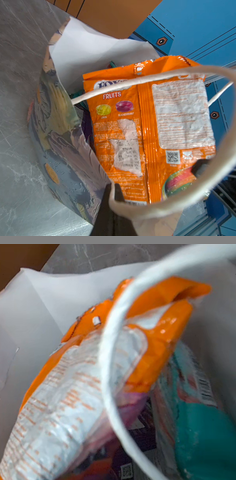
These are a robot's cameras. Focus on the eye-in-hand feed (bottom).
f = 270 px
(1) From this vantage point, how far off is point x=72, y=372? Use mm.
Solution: About 90 mm
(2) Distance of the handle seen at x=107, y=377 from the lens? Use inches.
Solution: About 3.3 in
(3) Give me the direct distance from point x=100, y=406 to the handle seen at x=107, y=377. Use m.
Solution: About 0.008 m
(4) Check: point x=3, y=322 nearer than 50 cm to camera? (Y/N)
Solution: Y
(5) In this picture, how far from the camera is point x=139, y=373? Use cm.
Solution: About 8.7 cm
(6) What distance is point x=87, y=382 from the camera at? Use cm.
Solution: About 8.6 cm
